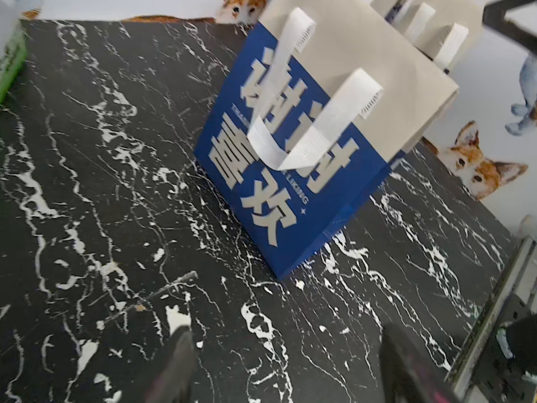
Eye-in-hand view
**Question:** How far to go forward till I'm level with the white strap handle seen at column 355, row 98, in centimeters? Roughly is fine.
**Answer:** 21 cm.

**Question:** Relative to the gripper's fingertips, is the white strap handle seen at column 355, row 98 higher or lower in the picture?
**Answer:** Higher.

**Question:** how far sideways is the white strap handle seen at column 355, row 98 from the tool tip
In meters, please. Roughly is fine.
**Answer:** Right: 0.06 m.

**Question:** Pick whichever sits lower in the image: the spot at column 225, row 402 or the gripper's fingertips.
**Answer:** The spot at column 225, row 402.

